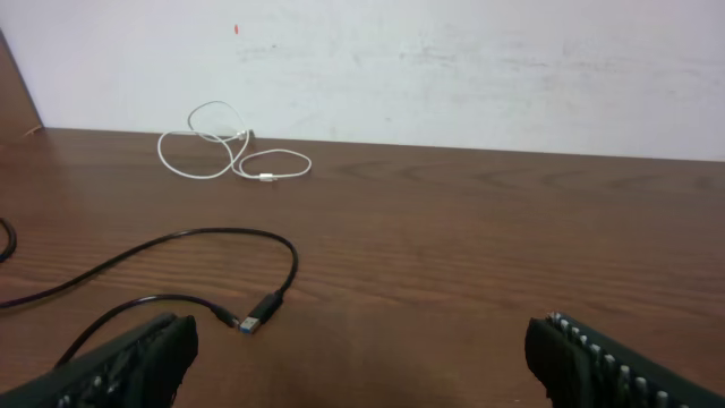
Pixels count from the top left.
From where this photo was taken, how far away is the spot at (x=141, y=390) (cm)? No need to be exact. 7 cm
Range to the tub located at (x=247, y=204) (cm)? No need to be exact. not in the image
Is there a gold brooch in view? no
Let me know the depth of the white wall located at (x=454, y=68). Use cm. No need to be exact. 55 cm
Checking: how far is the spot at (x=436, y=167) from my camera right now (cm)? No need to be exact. 55 cm
